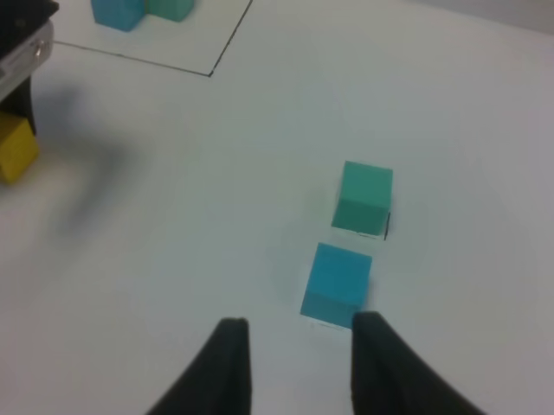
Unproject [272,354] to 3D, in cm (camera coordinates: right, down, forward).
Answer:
(-0.2, 9.8, 35.4)

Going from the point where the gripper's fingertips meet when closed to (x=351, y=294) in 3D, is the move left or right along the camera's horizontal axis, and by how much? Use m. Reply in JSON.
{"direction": "right", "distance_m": 0.047}

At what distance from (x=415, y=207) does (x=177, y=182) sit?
0.204m

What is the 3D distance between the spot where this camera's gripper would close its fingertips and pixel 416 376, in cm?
3.7

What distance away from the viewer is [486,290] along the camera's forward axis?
39.9 cm

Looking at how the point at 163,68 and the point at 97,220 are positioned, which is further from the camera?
the point at 163,68

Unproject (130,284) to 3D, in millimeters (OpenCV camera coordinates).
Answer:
(-105, 53, 380)

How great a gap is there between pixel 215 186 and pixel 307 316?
0.141 m

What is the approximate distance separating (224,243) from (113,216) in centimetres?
9.2

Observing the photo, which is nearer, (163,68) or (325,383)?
(325,383)

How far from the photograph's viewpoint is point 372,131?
0.504 m

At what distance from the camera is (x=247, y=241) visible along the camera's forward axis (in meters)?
0.413

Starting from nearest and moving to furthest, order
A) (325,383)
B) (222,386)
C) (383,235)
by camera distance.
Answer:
(222,386)
(325,383)
(383,235)

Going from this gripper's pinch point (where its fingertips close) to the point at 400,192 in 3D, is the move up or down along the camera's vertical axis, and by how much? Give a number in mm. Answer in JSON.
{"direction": "up", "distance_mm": 47}

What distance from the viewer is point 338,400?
1.109 ft

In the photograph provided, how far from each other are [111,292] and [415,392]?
32.5 centimetres

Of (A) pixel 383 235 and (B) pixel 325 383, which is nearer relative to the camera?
(B) pixel 325 383

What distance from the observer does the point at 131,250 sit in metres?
0.399

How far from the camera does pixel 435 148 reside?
0.495 metres

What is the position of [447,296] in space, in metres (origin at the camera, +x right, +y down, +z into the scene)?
(0.129, 0.064, 0.394)

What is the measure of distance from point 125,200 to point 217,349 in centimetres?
34.9

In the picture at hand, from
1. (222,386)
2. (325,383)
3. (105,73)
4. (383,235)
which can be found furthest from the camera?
(105,73)

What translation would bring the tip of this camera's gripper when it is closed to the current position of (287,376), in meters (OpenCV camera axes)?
(0.004, 0.079, 0.226)

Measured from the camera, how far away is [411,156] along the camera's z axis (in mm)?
486

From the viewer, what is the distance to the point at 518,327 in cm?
38.1

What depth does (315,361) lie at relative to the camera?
35.3 cm

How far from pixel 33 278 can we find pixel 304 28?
1.323 feet
